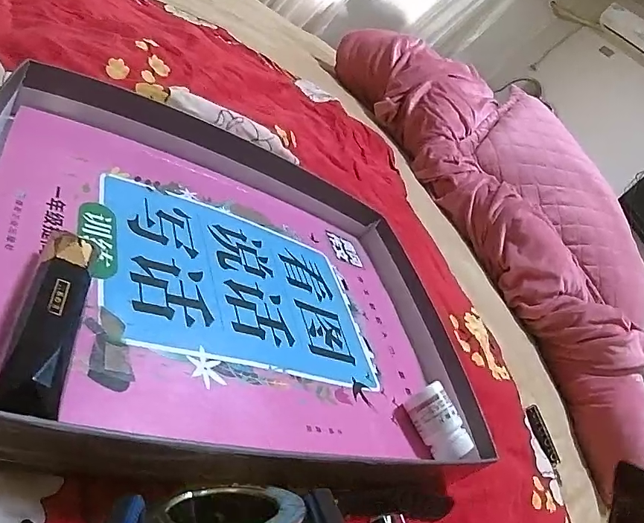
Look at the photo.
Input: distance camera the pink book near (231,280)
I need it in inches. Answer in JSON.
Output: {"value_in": 9.2}
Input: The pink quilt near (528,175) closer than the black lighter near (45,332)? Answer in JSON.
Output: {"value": false}
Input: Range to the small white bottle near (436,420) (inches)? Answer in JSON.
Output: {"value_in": 9.8}
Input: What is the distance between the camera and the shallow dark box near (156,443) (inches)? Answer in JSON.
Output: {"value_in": 4.3}
